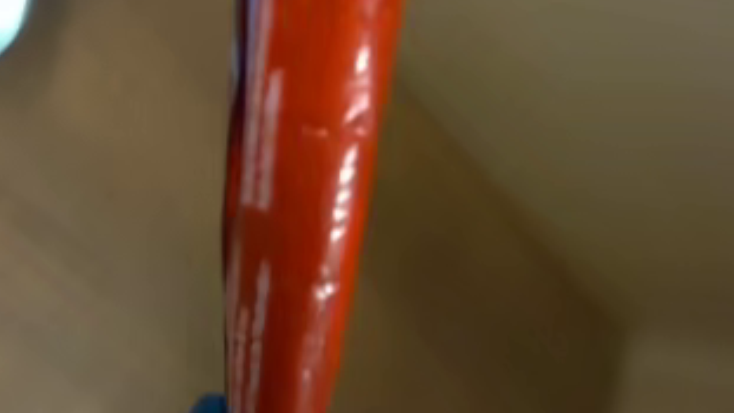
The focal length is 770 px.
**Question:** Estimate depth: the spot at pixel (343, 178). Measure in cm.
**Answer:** Roughly 6.2 cm.

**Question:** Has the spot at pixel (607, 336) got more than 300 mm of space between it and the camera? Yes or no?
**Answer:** Yes.

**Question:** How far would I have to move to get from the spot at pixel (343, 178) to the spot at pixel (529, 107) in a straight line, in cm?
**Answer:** Roughly 47.9 cm.

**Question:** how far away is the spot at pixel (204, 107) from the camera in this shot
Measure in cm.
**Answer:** Roughly 42.4 cm.

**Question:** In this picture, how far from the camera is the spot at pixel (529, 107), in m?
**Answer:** Roughly 0.525 m.

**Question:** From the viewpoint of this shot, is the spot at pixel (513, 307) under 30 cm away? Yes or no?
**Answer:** No.

